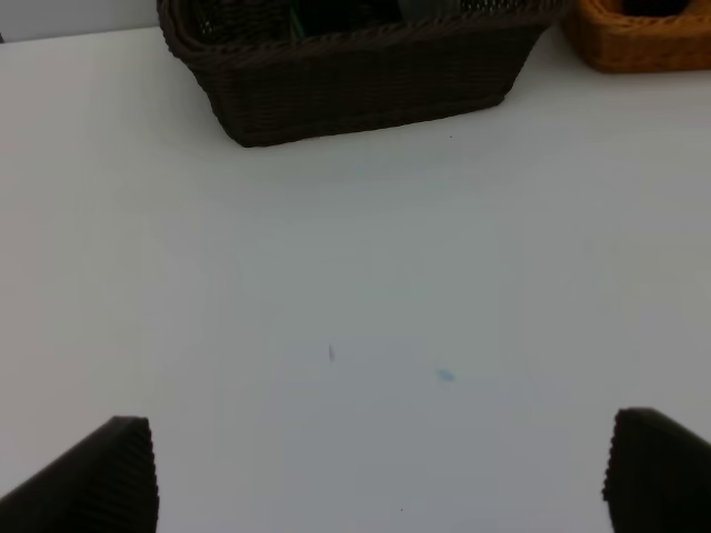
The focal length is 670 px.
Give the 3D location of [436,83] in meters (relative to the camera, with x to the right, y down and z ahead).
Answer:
(0.058, -0.147, 0.532)

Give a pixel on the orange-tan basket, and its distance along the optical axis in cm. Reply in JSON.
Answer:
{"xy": [644, 38], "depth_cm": 56.6}

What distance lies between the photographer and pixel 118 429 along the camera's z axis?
11.1 centimetres

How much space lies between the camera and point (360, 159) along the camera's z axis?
54.2 cm

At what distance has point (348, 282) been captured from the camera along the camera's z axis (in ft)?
1.531

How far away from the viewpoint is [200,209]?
0.503 m

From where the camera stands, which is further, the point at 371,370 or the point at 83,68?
the point at 83,68

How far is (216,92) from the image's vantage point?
1.600 feet

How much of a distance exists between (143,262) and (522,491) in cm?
28.8

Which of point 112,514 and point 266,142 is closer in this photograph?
point 112,514

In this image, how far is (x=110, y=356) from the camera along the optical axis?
42.4cm

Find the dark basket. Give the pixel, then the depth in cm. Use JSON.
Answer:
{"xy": [356, 78], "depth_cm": 50.2}

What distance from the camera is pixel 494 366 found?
1.412ft

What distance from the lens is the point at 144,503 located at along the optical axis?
10.7 cm

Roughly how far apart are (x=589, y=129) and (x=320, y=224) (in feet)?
0.827

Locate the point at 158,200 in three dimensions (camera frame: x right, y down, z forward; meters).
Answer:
(-0.152, -0.053, 0.505)

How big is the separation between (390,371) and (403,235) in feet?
0.374

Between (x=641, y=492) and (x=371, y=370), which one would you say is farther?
(x=371, y=370)

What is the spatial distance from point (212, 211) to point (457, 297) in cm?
19.1
